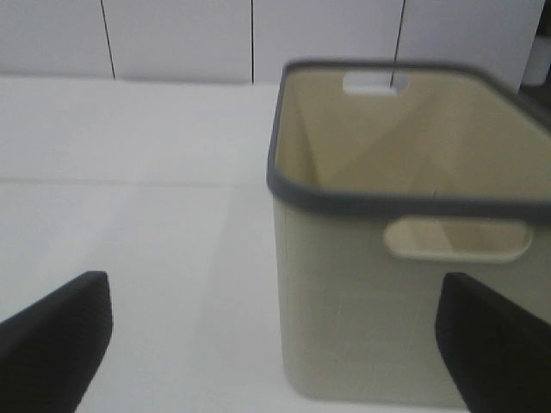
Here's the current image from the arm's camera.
Query: Tell me the distance from the viewpoint to point <360, 55>.
Result: About 42.7 inches.
Query: What is the depth separation between point <35, 311> and point <384, 223>, the farther of the two?
Result: Something like 7.3 inches.
Query: Give me the range from the camera to point <465, 49>.
Result: Looks like 41.3 inches.
Query: how far point <465, 49> from point <360, 55>
Result: Estimated: 9.8 inches.
Query: Point <228, 144> or point <102, 62>, farther from camera?
Result: Point <102, 62> is deeper.
